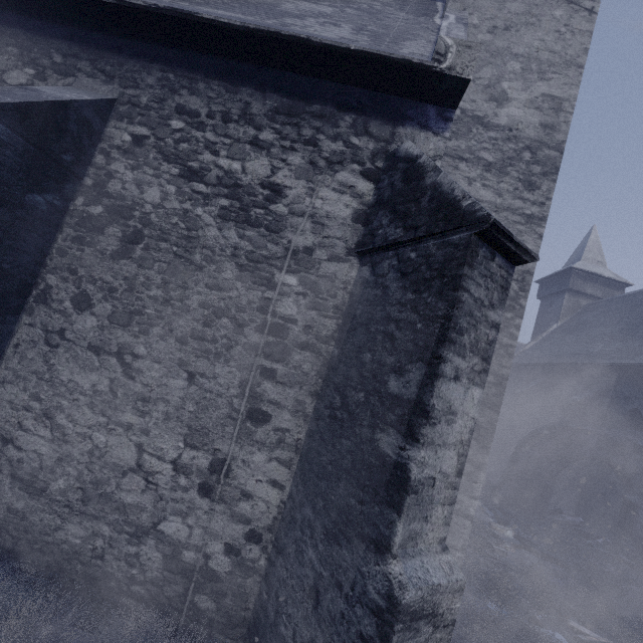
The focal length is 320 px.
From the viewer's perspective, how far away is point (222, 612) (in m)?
3.36

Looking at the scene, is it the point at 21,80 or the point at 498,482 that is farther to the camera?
the point at 498,482

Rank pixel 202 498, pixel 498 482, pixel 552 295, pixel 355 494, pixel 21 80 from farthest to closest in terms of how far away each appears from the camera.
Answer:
pixel 552 295 → pixel 498 482 → pixel 21 80 → pixel 202 498 → pixel 355 494

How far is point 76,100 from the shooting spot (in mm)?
3766

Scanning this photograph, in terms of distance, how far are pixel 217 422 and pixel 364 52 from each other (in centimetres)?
443

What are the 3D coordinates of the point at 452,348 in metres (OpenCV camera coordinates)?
(0.96, 0.20, 2.36)

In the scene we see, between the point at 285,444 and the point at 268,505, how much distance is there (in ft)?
2.17

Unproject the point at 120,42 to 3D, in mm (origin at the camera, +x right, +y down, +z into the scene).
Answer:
(-2741, -3794, 4375)

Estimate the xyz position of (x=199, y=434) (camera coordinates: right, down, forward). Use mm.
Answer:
(-1374, 1272, 3619)

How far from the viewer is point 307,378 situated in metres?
3.64

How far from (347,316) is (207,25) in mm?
3816

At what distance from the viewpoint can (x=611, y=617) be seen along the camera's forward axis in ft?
20.8

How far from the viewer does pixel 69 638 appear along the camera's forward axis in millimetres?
3064

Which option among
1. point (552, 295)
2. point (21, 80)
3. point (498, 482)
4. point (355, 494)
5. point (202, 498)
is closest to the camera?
point (355, 494)

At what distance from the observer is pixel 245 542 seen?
3.44 metres

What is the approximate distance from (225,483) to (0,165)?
4.03 metres

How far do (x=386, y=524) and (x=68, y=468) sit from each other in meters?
3.60

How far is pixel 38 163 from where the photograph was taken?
359 cm

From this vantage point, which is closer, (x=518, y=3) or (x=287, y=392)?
(x=287, y=392)

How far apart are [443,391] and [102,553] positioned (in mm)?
4019

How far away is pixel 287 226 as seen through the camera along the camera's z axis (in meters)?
3.89

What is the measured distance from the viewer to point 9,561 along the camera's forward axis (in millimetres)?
3549
